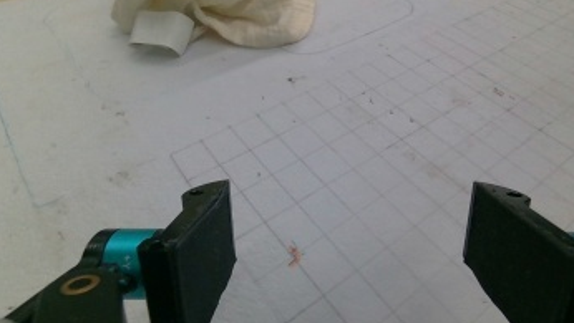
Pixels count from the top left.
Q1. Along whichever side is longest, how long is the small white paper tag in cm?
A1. 4.1 cm.

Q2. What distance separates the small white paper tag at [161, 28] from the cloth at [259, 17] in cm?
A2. 7.3 cm.

